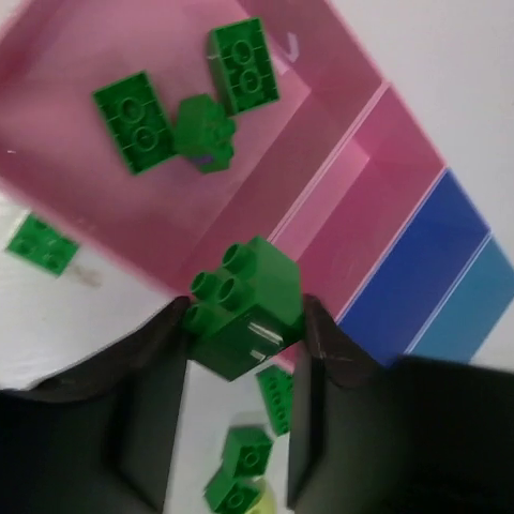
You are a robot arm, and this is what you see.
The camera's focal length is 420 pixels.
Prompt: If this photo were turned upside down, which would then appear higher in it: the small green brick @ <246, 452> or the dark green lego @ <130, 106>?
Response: the small green brick

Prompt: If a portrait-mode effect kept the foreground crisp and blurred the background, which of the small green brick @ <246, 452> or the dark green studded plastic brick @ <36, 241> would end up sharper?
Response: the dark green studded plastic brick

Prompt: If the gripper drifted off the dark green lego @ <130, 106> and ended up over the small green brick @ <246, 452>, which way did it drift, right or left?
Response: right

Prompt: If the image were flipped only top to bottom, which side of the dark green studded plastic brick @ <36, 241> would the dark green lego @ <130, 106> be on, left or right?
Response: right

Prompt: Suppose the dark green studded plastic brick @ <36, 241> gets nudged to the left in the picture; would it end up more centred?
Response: no

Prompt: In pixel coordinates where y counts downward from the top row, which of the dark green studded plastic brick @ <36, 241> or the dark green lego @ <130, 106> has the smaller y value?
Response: the dark green lego

